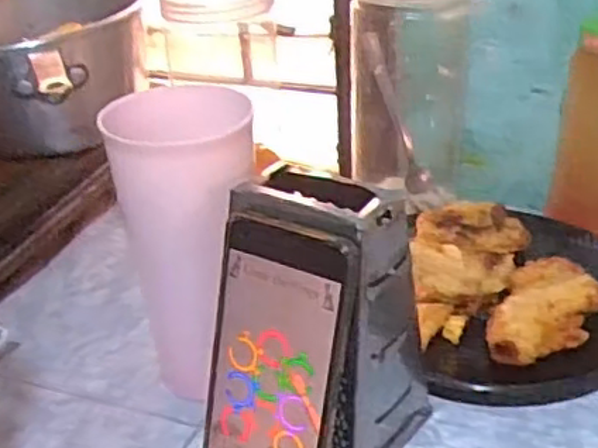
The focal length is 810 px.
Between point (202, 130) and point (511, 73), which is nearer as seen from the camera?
point (202, 130)

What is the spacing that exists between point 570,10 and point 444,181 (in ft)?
0.551

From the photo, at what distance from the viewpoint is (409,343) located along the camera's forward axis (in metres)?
0.463

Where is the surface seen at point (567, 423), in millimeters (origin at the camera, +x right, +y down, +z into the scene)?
(164, 122, 498)

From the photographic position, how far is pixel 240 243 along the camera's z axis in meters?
0.429

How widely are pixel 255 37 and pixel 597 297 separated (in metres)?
0.394

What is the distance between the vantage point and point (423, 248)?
0.598 m

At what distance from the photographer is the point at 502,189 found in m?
0.723

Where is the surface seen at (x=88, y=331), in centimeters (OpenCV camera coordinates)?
(-16.2, 8.3, 61.1)

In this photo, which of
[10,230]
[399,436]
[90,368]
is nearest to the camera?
[399,436]

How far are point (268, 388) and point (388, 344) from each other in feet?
0.231

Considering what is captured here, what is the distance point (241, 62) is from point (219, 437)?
0.422 metres

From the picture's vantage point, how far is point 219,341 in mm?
448

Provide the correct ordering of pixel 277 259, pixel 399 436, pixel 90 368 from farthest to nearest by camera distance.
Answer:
pixel 90 368
pixel 399 436
pixel 277 259

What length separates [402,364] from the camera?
1.522 feet

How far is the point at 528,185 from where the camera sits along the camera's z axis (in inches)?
28.25

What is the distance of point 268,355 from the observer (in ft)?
1.411

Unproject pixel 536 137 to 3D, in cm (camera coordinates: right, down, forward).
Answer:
(20.1, -7.3, 70.0)

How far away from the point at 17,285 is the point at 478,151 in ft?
1.326

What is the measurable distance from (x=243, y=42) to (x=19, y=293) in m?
0.312

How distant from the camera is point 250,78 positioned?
784 mm

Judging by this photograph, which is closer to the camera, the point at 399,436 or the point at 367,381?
the point at 367,381

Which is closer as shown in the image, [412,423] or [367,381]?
[367,381]
